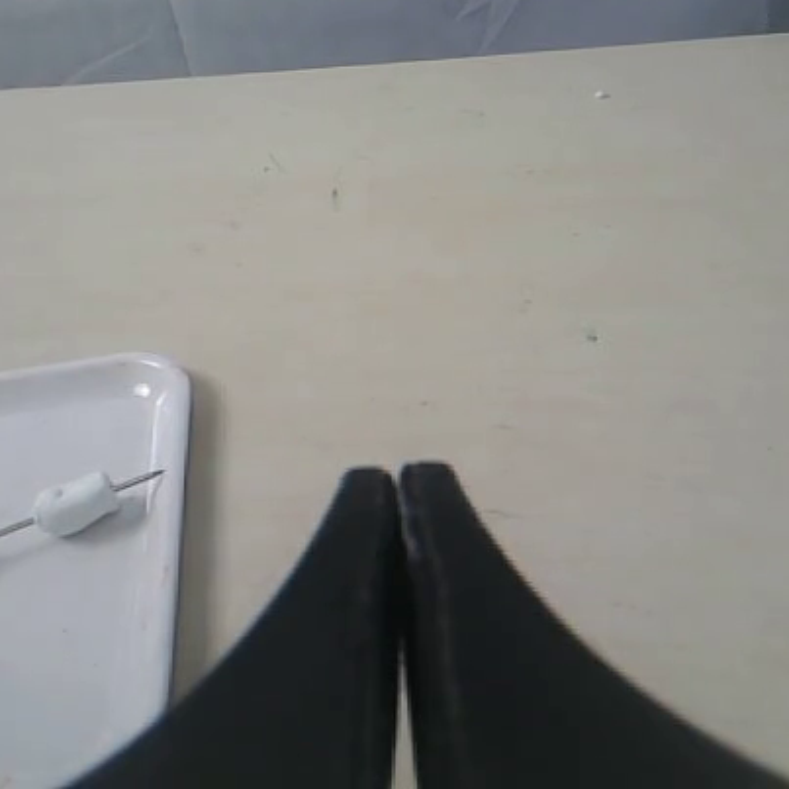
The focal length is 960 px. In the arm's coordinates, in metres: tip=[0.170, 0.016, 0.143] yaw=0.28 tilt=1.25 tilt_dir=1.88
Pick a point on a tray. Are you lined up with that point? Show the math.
Tray: pixel (165, 494)
Spot straight below the gripper: below the picture
Error right in the picture ≈ -0.096 m
Error up in the picture ≈ 0.162 m
Picture right, in the arm's axes = (cos(yaw), sin(yaw)) = (cos(0.28), sin(0.28)) = (0.961, 0.276)
Picture up, in the arm's axes = (-sin(yaw), cos(yaw)) = (-0.276, 0.961)
Move = error right * picture right + error up * picture up = -0.096 * (0.961, 0.276) + 0.162 * (-0.276, 0.961) = (-0.137, 0.129) m
Target = tip + move = (0.170, 0.016) + (-0.137, 0.129) = (0.033, 0.145) m
Distance to move = sqrt((-0.137)^2 + 0.129^2) = 0.188 m
Lined up (within 0.02 m)? 0.188 >= 0.02, so no
